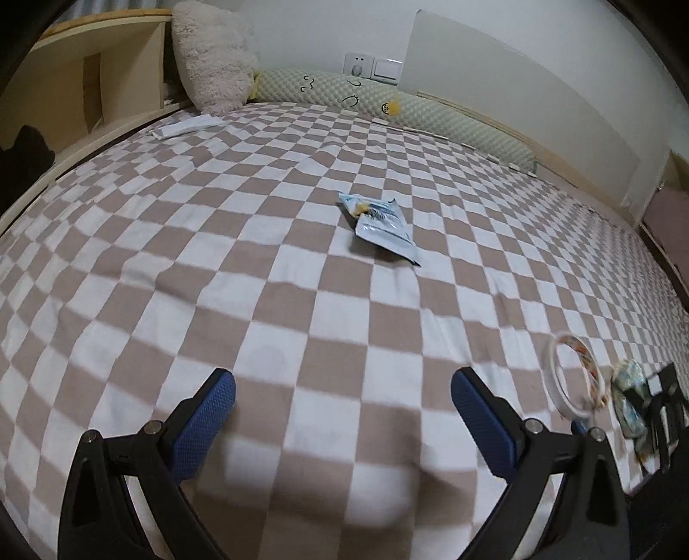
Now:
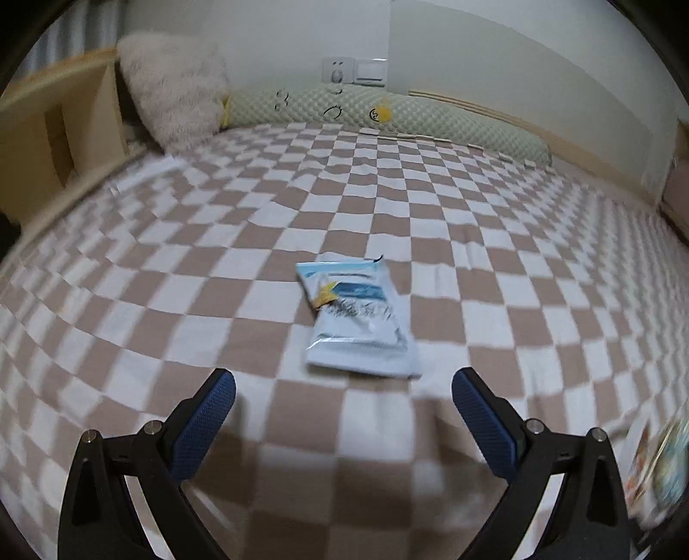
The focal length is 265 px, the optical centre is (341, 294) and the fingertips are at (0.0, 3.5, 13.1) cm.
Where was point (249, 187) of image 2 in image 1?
[286, 147]
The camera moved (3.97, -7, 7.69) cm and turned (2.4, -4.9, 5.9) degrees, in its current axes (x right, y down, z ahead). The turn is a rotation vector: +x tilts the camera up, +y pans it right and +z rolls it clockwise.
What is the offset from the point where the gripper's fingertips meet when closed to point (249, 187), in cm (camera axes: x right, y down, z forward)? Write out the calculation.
Same point in image 1: (286, 147)
Lens distortion: significant, but it mostly cancels in the depth
Corrected for the turn = (286, 147) rotated by (-2.4, 4.9, -5.9) degrees = (297, 168)
Parallax in x = 297 − 249 = 48 px
Pixels from centre = 297 − 341 = -44 px
Depth = (focal length × move right − pixels from centre × move ahead) ÷ parallax = (265 × 3.97 − (-44) × 7.69) ÷ 48 = (1052.05 − (-338.36)) ÷ 48 = 1390.41 ÷ 48 = 29.0 cm
Right of the camera ≈ -11.2 cm
Down from the camera ≈ -13.0 cm
From the fingertips = (right, down, depth) − fingertips = (-11.2, -13.0, 29.0) − (0.0, 3.5, 13.1) = (-11.2, -16.5, 15.9) cm
Between the fingers? no
